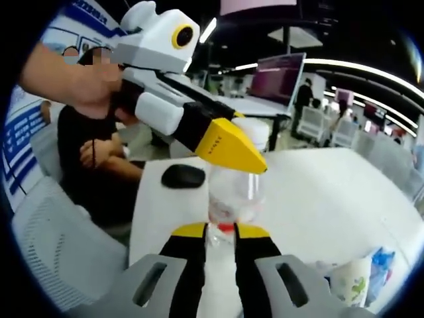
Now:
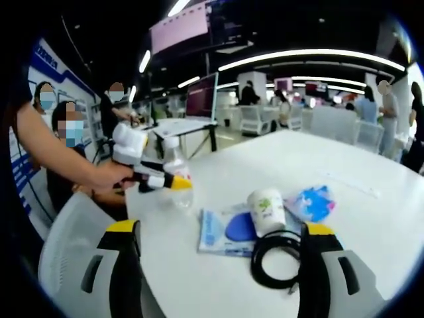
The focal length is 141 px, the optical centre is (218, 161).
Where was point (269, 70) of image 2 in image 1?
[330, 77]
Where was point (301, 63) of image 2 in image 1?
[364, 81]
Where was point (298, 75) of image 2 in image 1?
[356, 91]
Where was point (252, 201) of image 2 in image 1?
[344, 275]
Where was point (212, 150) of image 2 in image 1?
[270, 148]
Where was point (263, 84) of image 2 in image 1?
[321, 90]
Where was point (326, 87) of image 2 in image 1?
[384, 114]
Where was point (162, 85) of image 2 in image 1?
[220, 62]
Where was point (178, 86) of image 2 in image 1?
[236, 68]
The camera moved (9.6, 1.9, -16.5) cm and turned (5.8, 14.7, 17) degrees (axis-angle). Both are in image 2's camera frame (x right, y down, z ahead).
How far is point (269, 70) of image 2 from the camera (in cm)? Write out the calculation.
Same point in image 1: (330, 77)
Lens distortion: too large to triangulate
Depth by eye ~ 441.4 cm
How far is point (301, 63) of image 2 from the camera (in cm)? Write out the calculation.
Same point in image 1: (364, 81)
Lens distortion: too large to triangulate
Depth by eye ~ 346.0 cm
